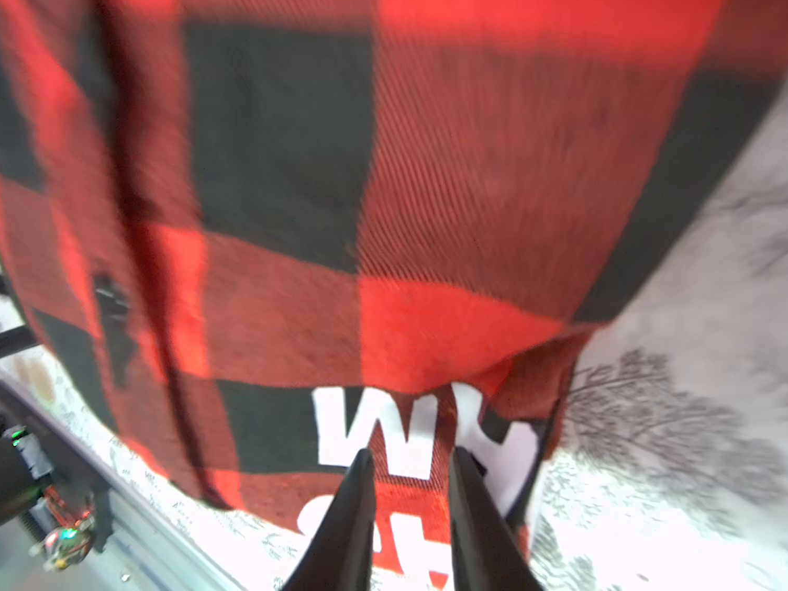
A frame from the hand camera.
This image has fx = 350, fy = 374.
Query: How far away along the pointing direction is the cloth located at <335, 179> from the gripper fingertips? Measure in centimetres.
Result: 0.8cm.
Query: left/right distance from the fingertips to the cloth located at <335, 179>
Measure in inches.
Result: Left: 0.6in.
